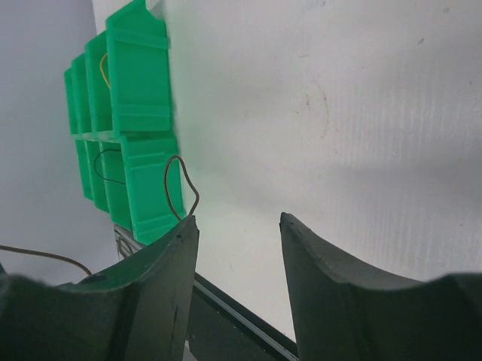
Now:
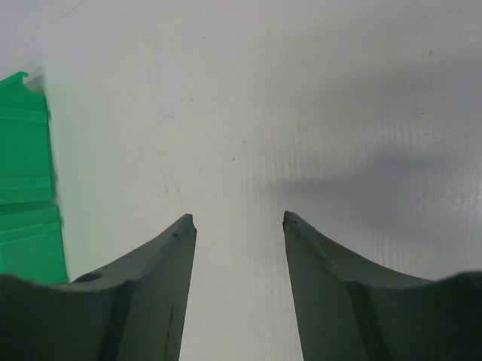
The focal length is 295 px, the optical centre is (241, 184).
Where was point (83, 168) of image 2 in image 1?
[204, 93]
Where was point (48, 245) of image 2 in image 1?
[168, 175]
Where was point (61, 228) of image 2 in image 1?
[178, 159]
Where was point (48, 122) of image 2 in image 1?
[168, 49]
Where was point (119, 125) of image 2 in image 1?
[248, 33]
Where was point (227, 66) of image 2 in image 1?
out of view
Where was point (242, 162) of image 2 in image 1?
[436, 43]
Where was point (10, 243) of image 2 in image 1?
[137, 168]
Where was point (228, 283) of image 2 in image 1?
[389, 211]
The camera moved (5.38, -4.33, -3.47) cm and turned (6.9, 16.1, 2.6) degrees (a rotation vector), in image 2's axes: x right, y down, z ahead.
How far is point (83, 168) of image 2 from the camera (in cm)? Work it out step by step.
Match in image 1: (204, 93)
Lens distortion: small
Without the rotation = (204, 93) rotated by (-6.9, -16.1, -2.6) degrees = (113, 129)
Shift in y = 129 - 168 = -39 px
Pixels from centre = 129 - 184 = -55 px
Depth = (focal length × move down - pixels from centre × move ahead) / shift = (295 × (-4.33) - (-55) × (-3.47)) / (-39) = (-1277.35 - 190.85) / (-39) = -1468.2 / (-39) = 37.6 cm
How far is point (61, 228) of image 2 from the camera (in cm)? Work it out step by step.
Match in image 1: (178, 159)
Lens distortion: small
Without the rotation = (178, 159) rotated by (-6.9, -16.1, -2.6) degrees = (83, 199)
Shift in y = 199 - 228 = -29 px
Pixels from centre = 199 - 184 = 15 px
Depth = (focal length × move down - pixels from centre × move ahead) / shift = (295 × (-4.33) - 15 × (-3.47)) / (-29) = (-1277.35 - (-52.05)) / (-29) = -1225.3 / (-29) = 42.3 cm
